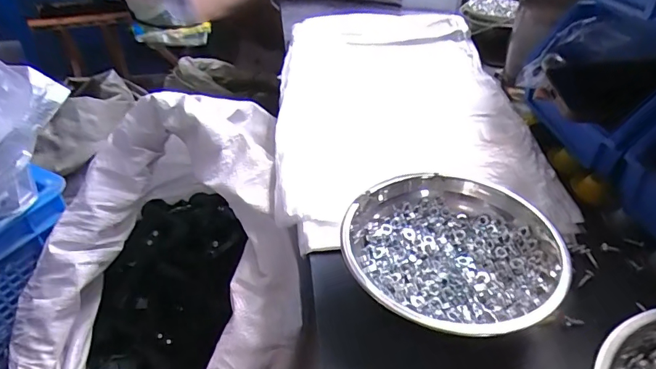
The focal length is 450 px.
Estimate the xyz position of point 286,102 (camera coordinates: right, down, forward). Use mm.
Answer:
(-60, -118, 644)

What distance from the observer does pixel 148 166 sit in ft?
1.860

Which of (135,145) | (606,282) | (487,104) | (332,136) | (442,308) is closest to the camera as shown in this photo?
(442,308)

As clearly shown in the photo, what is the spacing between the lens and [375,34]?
2.572 feet

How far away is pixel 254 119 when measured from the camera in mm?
671

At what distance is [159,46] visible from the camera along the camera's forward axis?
1.570 metres

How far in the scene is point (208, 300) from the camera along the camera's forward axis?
744mm

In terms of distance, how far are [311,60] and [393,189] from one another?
43.8 cm

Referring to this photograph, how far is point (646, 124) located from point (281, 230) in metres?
0.360

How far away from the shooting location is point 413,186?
0.413 meters

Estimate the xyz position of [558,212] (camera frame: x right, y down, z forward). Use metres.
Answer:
(0.226, 0.028, 0.437)

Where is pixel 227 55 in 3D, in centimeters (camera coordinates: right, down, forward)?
(-39.2, -50.2, 172.9)

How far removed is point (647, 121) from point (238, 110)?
0.495 m

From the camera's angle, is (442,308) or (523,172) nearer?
(442,308)

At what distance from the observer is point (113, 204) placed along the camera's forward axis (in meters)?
0.559

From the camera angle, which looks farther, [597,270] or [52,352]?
[52,352]

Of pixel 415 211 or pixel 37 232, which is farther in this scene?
pixel 37 232

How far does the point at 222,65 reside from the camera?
153.5 centimetres

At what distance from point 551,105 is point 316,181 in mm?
421

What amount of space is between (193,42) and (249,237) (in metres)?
1.253

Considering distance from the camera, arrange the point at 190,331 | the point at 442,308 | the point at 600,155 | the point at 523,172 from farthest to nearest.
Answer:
the point at 190,331, the point at 523,172, the point at 600,155, the point at 442,308

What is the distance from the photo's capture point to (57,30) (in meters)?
1.430

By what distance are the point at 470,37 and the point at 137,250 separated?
68.0cm
